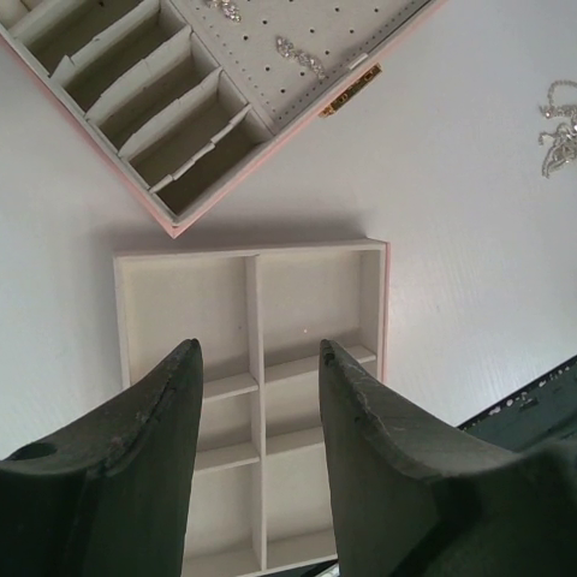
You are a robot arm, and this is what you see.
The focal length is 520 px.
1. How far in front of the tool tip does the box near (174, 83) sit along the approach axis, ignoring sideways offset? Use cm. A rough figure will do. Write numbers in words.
fifteen centimetres
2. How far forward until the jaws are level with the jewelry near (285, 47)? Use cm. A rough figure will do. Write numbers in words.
fifteen centimetres
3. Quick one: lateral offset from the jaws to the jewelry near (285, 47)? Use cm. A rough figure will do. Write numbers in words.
right: one centimetre
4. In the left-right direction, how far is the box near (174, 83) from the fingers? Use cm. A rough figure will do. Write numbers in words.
left: four centimetres
